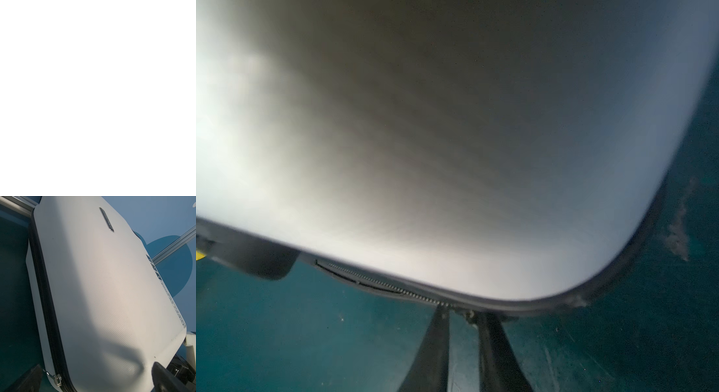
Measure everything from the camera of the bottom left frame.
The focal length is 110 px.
What is the lateral distance, with direction, from the gripper tips to the zipper at 45,297 (centimetres)? Round it. Just the number. Positive means right. -8
Need depth of the zipper at 45,297 from the camera. Give it in centimetres. Round it. Just the number. 16
Per the end effector's camera, does it need to go up or down to point at the zipper at 45,297? up
